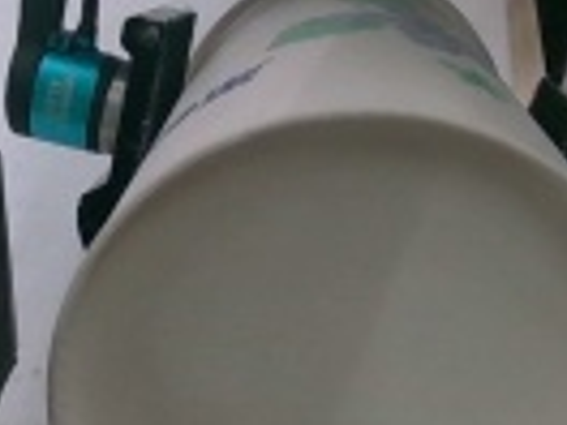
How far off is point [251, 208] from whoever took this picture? 7.5 cm
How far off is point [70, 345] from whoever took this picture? 7.8 cm
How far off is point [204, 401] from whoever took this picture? 8.0 cm
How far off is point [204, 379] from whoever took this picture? 7.9 cm
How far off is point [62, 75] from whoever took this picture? 13.7 cm
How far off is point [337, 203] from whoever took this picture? 7.5 cm
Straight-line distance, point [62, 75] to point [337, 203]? 7.5 cm
